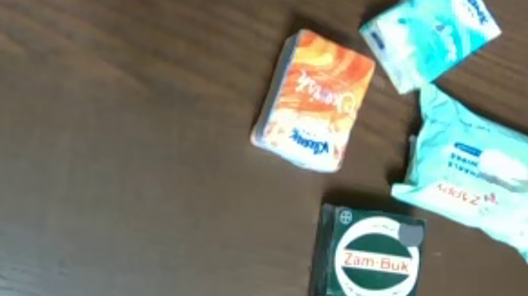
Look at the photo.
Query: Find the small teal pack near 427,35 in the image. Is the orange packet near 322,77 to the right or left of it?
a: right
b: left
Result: b
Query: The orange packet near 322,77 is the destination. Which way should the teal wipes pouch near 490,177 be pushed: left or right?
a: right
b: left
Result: b
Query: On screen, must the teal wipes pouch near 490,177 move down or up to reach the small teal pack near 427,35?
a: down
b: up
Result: b
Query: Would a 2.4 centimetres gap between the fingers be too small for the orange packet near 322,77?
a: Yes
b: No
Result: a
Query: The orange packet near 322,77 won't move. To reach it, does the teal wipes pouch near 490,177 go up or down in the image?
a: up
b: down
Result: a
